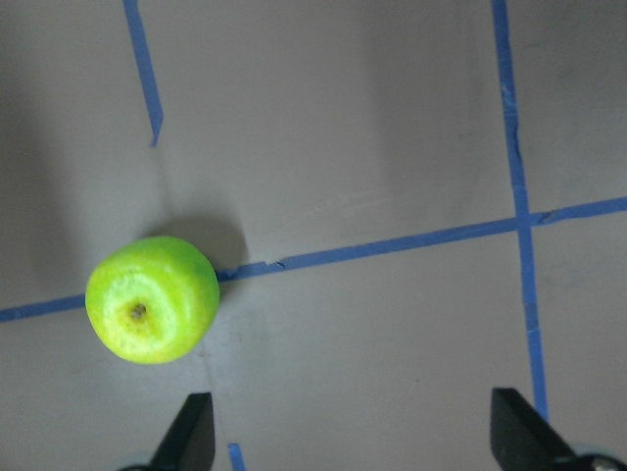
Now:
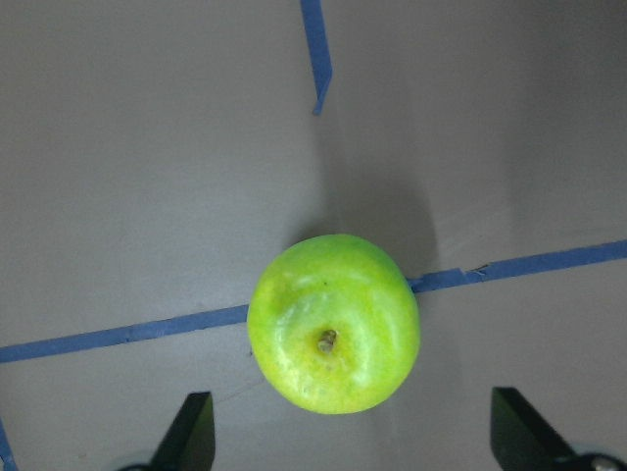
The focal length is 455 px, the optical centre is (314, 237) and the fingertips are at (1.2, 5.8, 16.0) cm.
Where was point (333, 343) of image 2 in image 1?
[141, 313]
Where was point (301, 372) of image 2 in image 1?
[119, 333]
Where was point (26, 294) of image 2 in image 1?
out of view
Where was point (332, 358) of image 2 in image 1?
[141, 323]
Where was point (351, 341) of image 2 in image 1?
[153, 311]
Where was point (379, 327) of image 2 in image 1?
[173, 301]
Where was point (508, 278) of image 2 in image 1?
[300, 268]
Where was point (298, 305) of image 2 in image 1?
[116, 286]
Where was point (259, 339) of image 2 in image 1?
[91, 310]
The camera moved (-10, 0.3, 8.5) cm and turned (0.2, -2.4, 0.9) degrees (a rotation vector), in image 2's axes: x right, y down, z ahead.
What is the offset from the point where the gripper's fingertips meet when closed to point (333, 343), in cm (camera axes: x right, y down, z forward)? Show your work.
Match in image 1: (141, 313)
Lens distortion: small
With the camera's turn undone = (141, 313) rotated by (-0.2, 2.4, -0.9) degrees = (164, 316)
Shift in x = 164 − 333 = -169 px
Pixels from centre = 164 − 314 = -150 px
Depth = (focal length × move right − pixels from centre × move ahead) ÷ shift = (455 × (-10) − (-150) × 8.5) ÷ (-169) = (-4550 − (-1275)) ÷ (-169) = -3275 ÷ (-169) = 19.4 cm
Right of the camera = (x − centre x) × depth ÷ focal length = (333 − 314) × 19.4 ÷ 455 = 0.8 cm
Down from the camera = (y − centre y) × depth ÷ focal length = (343 − 237) × 19.4 ÷ 455 = 4.5 cm
From the fingertips = (right, down, depth) − fingertips = (0.8, 4.5, 19.4) − (1.2, 5.8, 16.0) = (-0.4, -1.3, 3.4) cm
Would closing now pinch that exact spot? no
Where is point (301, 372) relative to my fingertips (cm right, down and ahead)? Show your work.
Match in image 1: (119, 333)
Lens distortion: small
With the camera's turn undone = (119, 333) rotated by (-0.2, 2.4, -0.9) degrees = (143, 336)
Shift in x = 143 − 301 = -158 px
Pixels from centre = 143 − 314 = -171 px
Depth = (focal length × move right − pixels from centre × move ahead) ÷ shift = (455 × (-10) − (-171) × 8.5) ÷ (-158) = (-4550 − (-1453.5)) ÷ (-158) = -3096.5 ÷ (-158) = 19.6 cm
Right of the camera = (x − centre x) × depth ÷ focal length = (301 − 314) × 19.6 ÷ 455 = -0.6 cm
Down from the camera = (y − centre y) × depth ÷ focal length = (372 − 237) × 19.6 ÷ 455 = 5.8 cm
From the fingertips = (right, down, depth) − fingertips = (-0.6, 5.8, 19.6) − (1.2, 5.8, 16.0) = (-1.8, 0.0, 3.6) cm
Would closing now pinch that exact spot? no
